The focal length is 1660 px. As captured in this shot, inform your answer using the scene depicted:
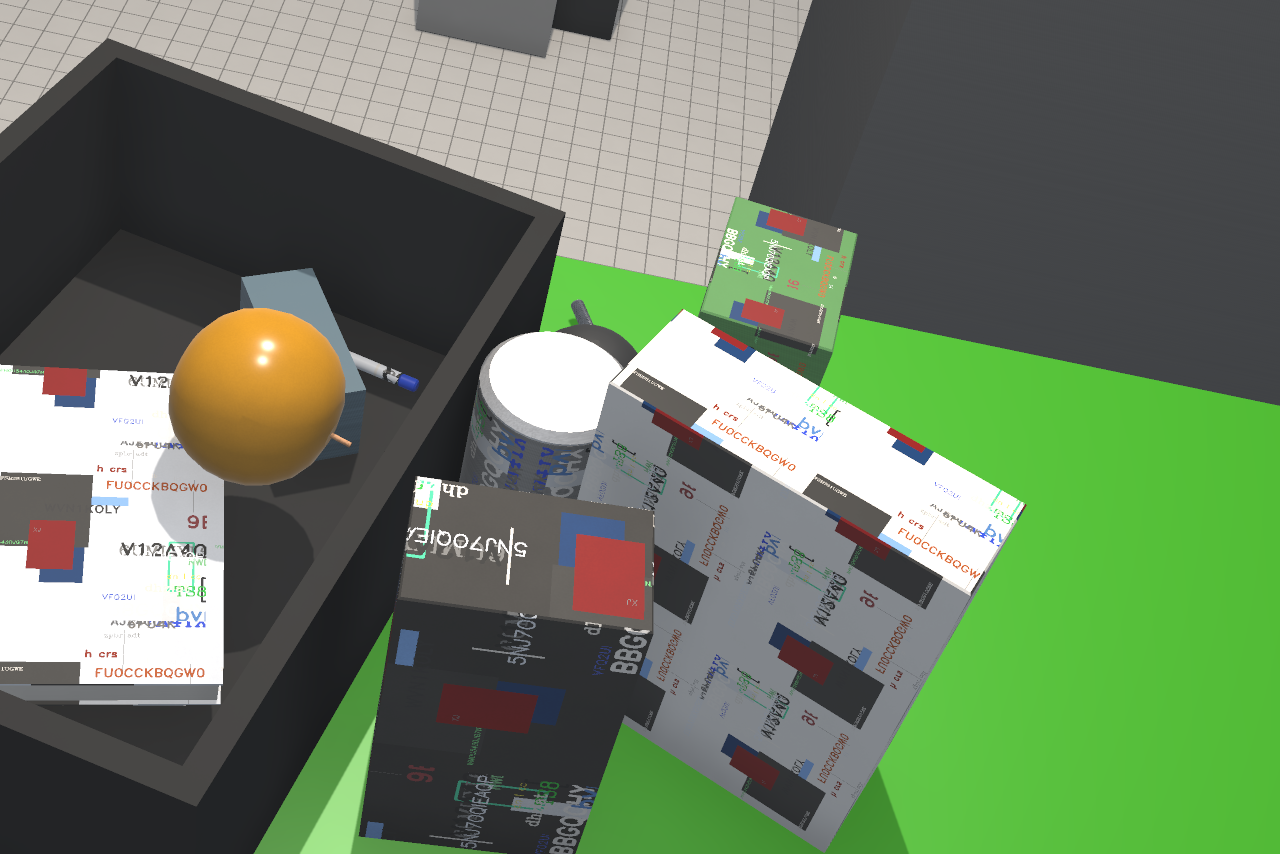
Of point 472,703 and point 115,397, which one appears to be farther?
point 115,397

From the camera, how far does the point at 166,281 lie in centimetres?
92.2

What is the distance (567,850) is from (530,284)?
278 mm

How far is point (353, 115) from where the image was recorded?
92.19 inches

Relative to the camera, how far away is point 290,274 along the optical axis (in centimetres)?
87.7

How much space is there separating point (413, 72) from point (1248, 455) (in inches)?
66.11

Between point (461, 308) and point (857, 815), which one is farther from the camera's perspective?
point (461, 308)

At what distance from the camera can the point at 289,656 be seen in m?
0.633

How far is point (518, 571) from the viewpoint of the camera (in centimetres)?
61.7

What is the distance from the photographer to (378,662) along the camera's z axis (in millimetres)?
783

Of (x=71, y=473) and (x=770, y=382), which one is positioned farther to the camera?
(x=71, y=473)

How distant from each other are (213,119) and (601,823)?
16.33 inches

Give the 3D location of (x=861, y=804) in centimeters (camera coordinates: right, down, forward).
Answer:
(10.5, 17.8, 78.4)

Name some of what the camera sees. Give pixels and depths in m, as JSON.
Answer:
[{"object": "box", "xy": [785, 569], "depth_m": 0.668}]

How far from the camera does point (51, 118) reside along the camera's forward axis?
0.819 m

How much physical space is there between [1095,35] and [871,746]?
996mm

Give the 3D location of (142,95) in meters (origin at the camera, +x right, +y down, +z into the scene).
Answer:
(-0.262, -0.174, 0.872)

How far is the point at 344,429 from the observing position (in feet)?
2.779
